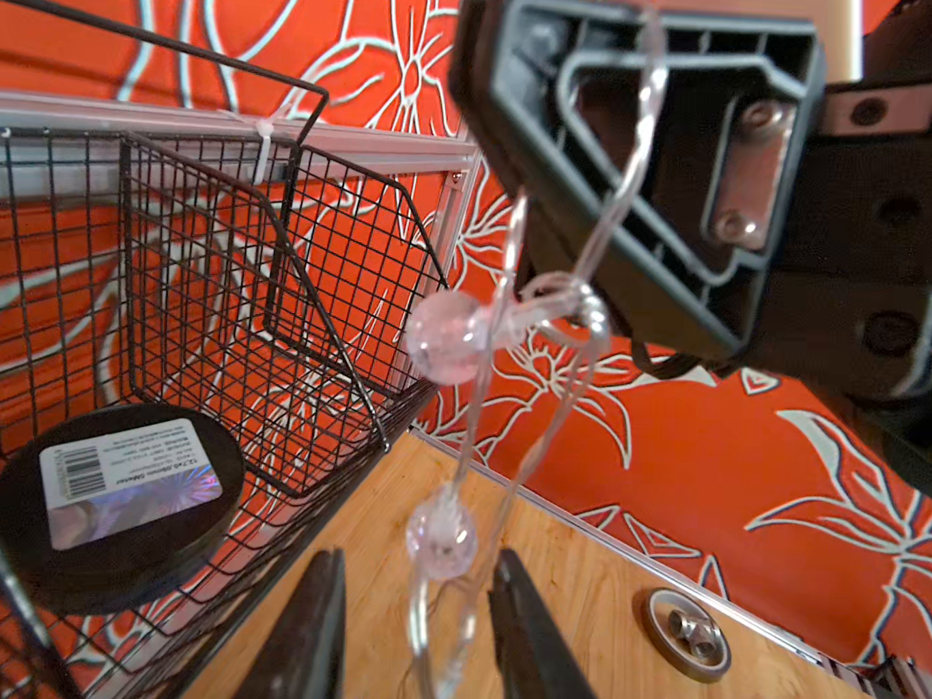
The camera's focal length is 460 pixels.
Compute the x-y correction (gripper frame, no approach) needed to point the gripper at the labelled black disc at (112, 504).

Left by 11.1 cm and down by 4.5 cm.

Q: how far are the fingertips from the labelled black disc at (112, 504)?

~13.3 cm.

